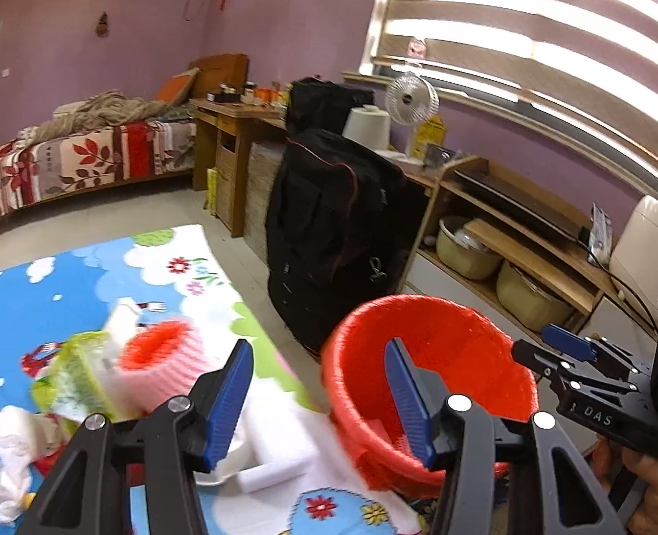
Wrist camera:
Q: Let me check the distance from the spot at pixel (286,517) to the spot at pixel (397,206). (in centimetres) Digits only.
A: 76.2
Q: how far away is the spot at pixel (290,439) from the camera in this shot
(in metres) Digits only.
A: 0.195
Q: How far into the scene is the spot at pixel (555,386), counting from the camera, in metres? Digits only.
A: 0.146
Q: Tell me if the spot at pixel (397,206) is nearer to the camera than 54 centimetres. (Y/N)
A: N
